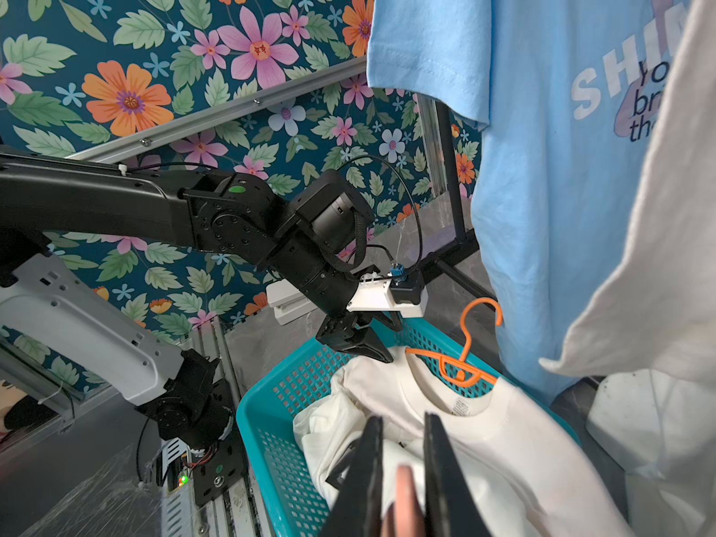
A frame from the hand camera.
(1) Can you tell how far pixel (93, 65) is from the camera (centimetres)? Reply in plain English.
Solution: The camera depth at pixel (93, 65) is 54.6 cm.
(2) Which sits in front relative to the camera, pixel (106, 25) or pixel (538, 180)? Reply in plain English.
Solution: Looking at pixel (106, 25) and pixel (538, 180), what sits nearer the lens is pixel (538, 180).
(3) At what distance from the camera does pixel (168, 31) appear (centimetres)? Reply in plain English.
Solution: The camera depth at pixel (168, 31) is 56.6 cm.
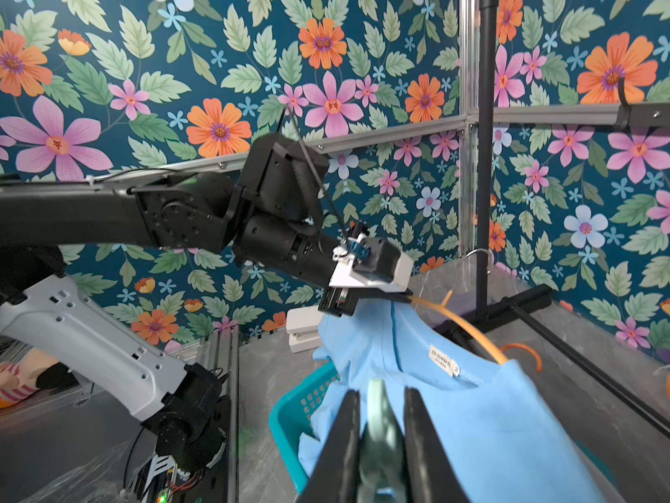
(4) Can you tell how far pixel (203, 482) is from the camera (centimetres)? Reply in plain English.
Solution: The camera depth at pixel (203, 482) is 46.0 cm.
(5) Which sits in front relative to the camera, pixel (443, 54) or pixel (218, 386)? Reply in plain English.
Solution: Looking at pixel (443, 54) and pixel (218, 386), what sits nearer the lens is pixel (218, 386).
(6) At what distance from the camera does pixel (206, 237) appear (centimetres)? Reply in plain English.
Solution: The camera depth at pixel (206, 237) is 28.7 cm.
